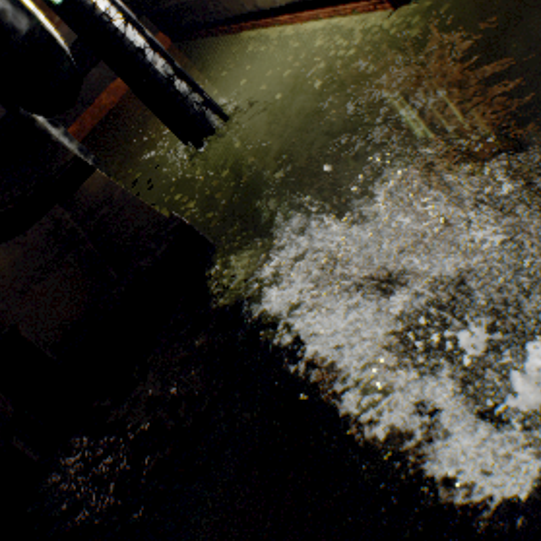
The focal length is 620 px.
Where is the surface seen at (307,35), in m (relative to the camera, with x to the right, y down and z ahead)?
(0.70, -4.55, 11.81)

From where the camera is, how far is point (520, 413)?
890 cm

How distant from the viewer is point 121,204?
26.1ft

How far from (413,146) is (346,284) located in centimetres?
297

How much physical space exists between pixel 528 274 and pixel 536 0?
4.39 meters

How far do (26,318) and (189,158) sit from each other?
13020 millimetres

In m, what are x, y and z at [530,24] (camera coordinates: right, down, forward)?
(4.10, -4.05, 10.58)

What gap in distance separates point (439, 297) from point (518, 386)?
2.12 m

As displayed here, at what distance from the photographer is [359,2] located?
31.9 feet

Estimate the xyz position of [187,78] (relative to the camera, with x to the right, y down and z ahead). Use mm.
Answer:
(-1412, -3276, 10167)

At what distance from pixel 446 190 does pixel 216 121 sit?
427 cm

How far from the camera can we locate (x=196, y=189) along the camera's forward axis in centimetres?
1867

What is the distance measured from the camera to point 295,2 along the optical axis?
35.5ft

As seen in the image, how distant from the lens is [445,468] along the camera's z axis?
3.27 metres

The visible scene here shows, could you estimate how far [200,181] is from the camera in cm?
1874

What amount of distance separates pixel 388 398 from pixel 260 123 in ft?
45.2

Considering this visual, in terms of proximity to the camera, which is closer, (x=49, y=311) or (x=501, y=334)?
(x=49, y=311)

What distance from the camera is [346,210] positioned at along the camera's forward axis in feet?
45.6

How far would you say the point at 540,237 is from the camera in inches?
402
